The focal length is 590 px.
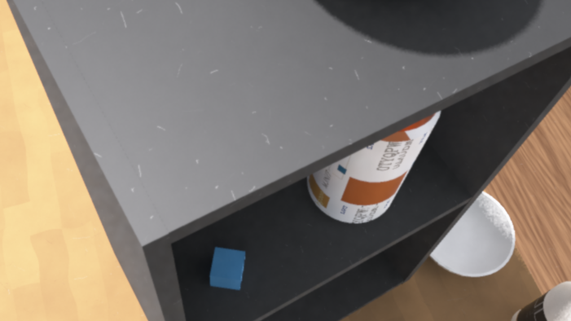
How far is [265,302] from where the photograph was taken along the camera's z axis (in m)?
0.424

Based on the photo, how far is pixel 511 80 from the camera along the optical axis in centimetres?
39.5

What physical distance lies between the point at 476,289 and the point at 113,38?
0.549 m

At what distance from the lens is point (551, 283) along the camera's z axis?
1.438 metres

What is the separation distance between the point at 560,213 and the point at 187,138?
1.511 meters

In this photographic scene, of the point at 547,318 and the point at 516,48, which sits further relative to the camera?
the point at 547,318

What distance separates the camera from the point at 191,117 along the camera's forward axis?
24.8 cm

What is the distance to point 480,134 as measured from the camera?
44.5 cm

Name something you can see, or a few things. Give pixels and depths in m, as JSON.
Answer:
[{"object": "block", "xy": [227, 268], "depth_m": 0.412}, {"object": "bottle", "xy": [562, 318], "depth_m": 0.568}]

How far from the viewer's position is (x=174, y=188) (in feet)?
0.757

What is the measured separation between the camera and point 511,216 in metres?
1.522

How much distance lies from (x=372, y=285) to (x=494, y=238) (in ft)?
0.542

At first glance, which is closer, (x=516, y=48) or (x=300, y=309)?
(x=516, y=48)

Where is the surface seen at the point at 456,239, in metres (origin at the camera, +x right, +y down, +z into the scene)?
(0.204, 0.095, 0.705)

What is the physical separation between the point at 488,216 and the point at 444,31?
0.479 metres

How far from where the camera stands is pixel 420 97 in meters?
0.265

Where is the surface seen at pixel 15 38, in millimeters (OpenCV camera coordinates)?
(-364, -164, 801)
